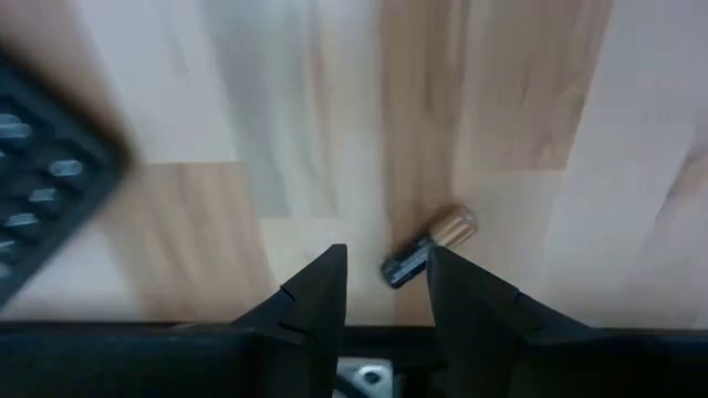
Operator: How much should the claw move across and up or down to aim at the black calculator at (39, 177), in inches?
Robot: 5.3 inches left, 0.7 inches up
Operator: With 2 inches more along my pointing direction, would I still be short of the black calculator at (39, 177)? (Y/N)
Robot: N
